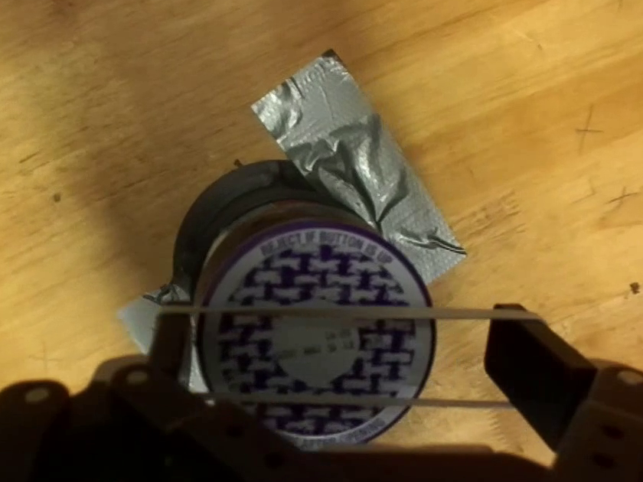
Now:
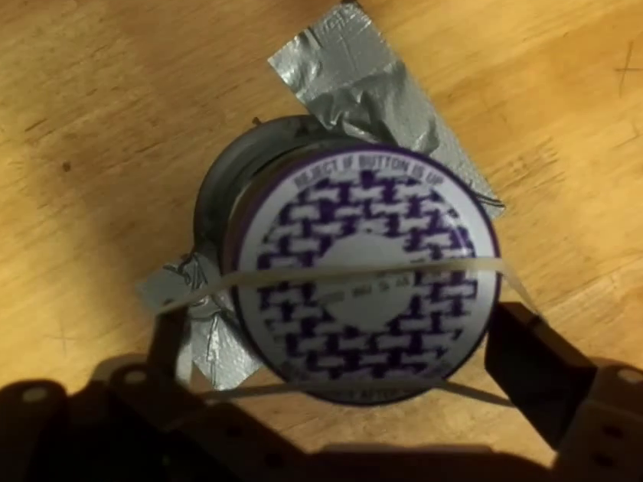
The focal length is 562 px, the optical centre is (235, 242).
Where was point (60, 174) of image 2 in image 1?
[50, 204]
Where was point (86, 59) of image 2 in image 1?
[80, 97]
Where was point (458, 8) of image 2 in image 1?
[432, 67]
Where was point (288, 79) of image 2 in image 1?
[269, 125]
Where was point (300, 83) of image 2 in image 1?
[281, 130]
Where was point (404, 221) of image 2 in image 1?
[355, 292]
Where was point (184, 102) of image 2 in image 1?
[171, 142]
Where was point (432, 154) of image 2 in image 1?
[401, 201]
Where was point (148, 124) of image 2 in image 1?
[135, 161]
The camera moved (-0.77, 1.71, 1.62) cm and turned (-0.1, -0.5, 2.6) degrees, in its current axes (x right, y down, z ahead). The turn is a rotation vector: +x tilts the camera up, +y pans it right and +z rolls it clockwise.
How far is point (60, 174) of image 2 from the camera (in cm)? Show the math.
Match in image 1: (50, 204)
Lens distortion: small
Without the rotation = (50, 204) rotated by (0.1, 0.5, -2.6) degrees = (54, 211)
Parallax in y = 211 − 174 = 37 px
Pixels from centre = 211 − 242 = -31 px
Depth = (focal length × move down − pixels from centre × move ahead) / parallax = (562 × 1.71 − (-31) × 1.62) / 37 = (961.02 − (-50.22)) / 37 = 1011.24 / 37 = 27.3 cm
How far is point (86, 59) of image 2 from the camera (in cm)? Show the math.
Match in image 1: (80, 97)
Lens distortion: small
Without the rotation = (80, 97) rotated by (0.1, 0.5, -2.6) degrees = (79, 103)
Parallax in y = 103 − 59 = 44 px
Pixels from centre = 103 − 242 = -139 px
Depth = (focal length × move down − pixels from centre × move ahead) / parallax = (562 × 1.71 − (-139) × 1.62) / 44 = (961.02 − (-225.18)) / 44 = 1186.2 / 44 = 27.0 cm
